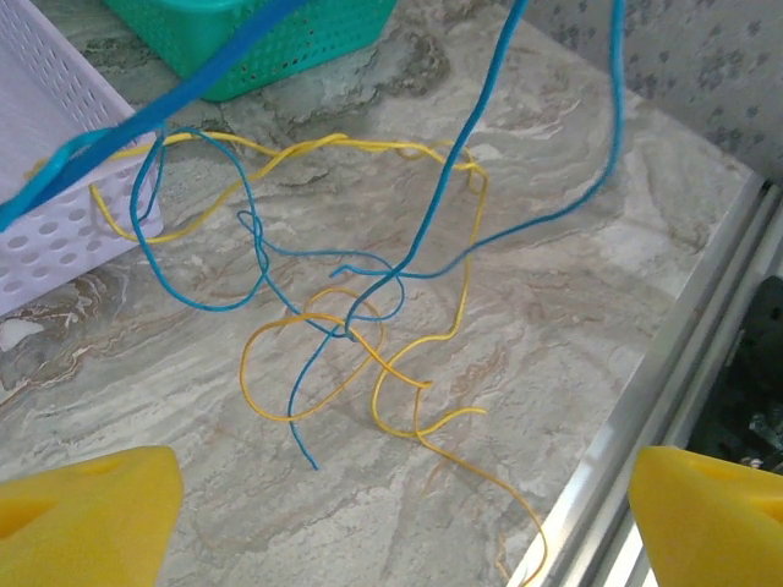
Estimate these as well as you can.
Because of the lilac plastic basket seen at 55,98, which side of the frame is the safe lane, right or left?
right

Were the photo reflected across its horizontal midline, where would the lilac plastic basket seen at 55,98 end up, left or right?
left

